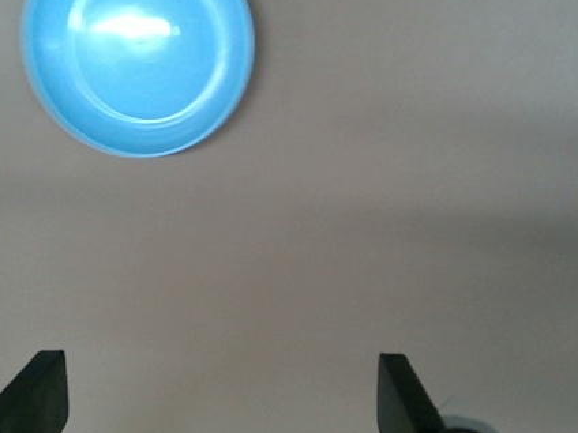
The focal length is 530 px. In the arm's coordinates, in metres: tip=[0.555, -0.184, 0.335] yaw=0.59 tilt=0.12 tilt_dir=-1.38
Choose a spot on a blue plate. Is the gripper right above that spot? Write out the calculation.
Blue plate: at (138, 38)
Spot straight below the gripper: (261, 176)
Offset right in the picture ≈ -0.108 m
Offset up in the picture ≈ 0.129 m
Picture right, in the arm's axes = (cos(yaw), sin(yaw)) = (cos(0.59), sin(0.59)) = (0.831, 0.556)
Picture up, in the arm's axes = (-sin(yaw), cos(yaw)) = (-0.556, 0.831)
Move = offset right · picture right + offset up · picture up = -0.108 · (0.831, 0.556) + 0.129 · (-0.556, 0.831) = (-0.161, 0.047) m
Target = tip + move = (0.555, -0.184) + (-0.161, 0.047) = (0.394, -0.137) m
Distance to move = √((-0.161)² + 0.047²) = 0.168 m
Lined up (within 0.02 m)? 0.168 ≥ 0.02, so no
